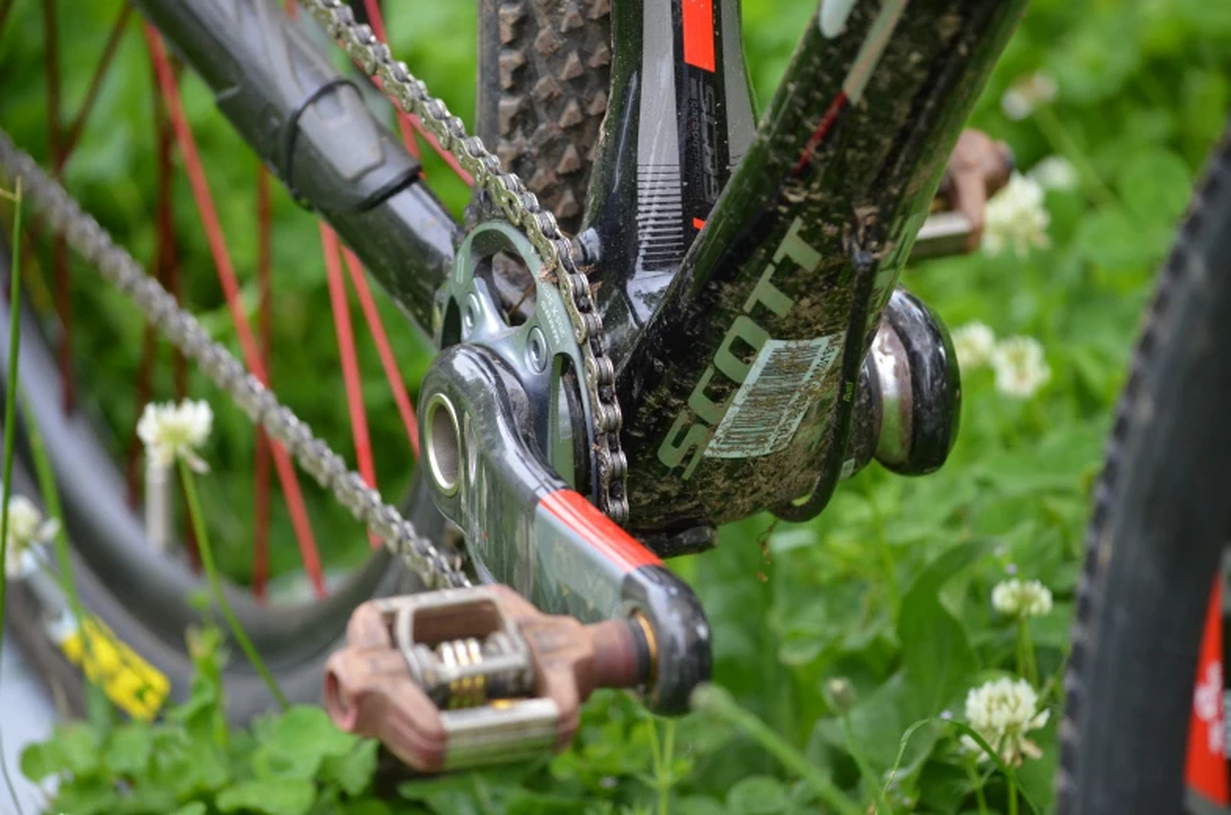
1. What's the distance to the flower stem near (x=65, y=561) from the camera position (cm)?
98.4 cm
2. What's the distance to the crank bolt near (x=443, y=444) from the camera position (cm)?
83.4 cm
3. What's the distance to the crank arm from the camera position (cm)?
75.5 cm
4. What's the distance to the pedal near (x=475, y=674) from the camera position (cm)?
68.7 cm
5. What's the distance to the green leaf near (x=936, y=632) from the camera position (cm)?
92.7 cm
